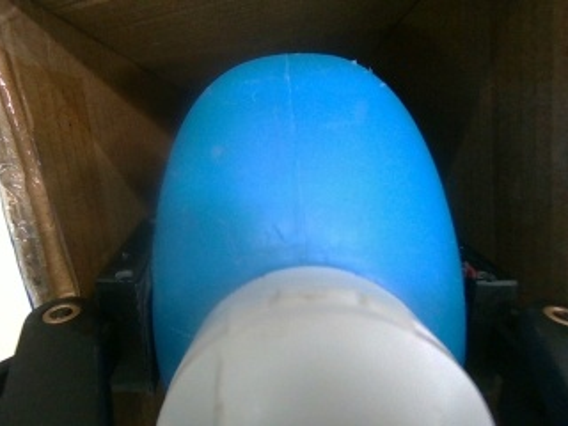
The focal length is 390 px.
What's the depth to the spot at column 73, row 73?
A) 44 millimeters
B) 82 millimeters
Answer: B
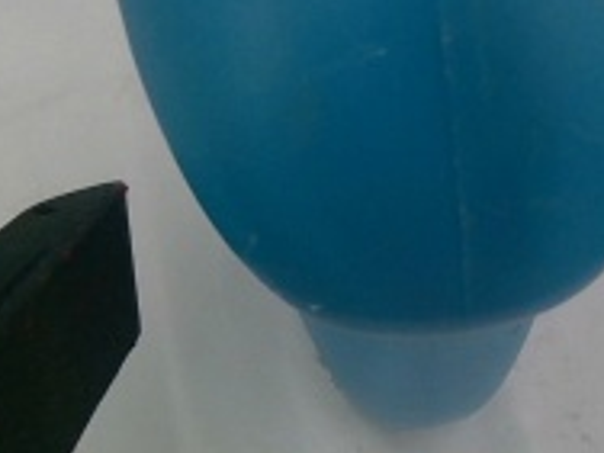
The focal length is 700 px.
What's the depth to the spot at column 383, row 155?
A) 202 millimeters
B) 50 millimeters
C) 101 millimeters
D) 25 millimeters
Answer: B
